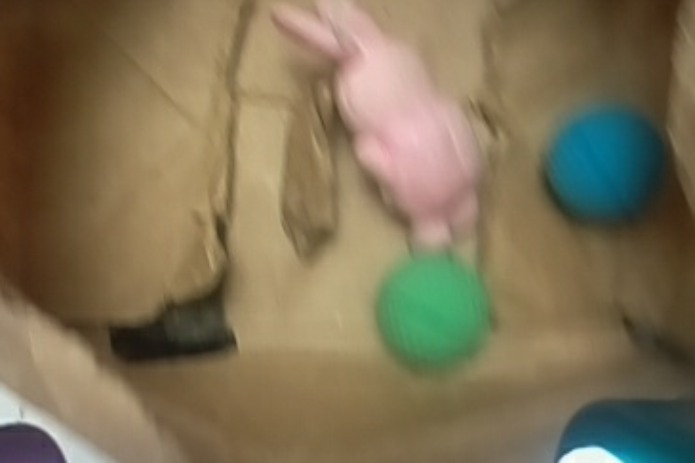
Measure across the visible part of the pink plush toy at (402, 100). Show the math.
Real size ≈ 3.3 cm
Edges: (350, 133), (434, 82)
Apparent size = √((434 - 350)² + (133 - 82)²) = 98 px
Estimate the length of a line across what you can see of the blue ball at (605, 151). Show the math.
Real size ≈ 4.0 cm
Edges: (605, 105), (605, 221)
Apparent size = 221 - 105 = 116 px
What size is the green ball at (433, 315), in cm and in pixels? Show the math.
Real size ≈ 4.0 cm
Edges: (433, 254), (433, 368)
Apparent size = 368 - 254 = 114 px
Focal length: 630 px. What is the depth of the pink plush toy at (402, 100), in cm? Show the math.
Distance from the camera = focal length · real size / apparent size = 630 · 3.3 / 98 = 21.2 cm
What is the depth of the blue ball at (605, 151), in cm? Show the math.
Distance from the camera = focal length · real size / apparent size = 630 · 4.0 / 116 = 21.7 cm
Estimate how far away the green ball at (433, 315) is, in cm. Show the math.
Distance from the camera = focal length · real size / apparent size = 630 · 4.0 / 114 = 22.1 cm
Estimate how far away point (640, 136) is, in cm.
20.6
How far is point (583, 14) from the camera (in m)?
0.23
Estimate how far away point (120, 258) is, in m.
0.25
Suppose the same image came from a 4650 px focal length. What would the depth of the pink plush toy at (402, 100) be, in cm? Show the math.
Distance from the camera = focal length · real size / apparent size = 4650 · 3.3 / 98 = 156.6 cm
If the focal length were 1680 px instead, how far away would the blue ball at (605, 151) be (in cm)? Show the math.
Distance from the camera = focal length · real size / apparent size = 1680 · 4.0 / 116 = 57.9 cm
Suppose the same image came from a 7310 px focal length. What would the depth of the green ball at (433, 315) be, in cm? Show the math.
Distance from the camera = focal length · real size / apparent size = 7310 · 4.0 / 114 = 256.5 cm
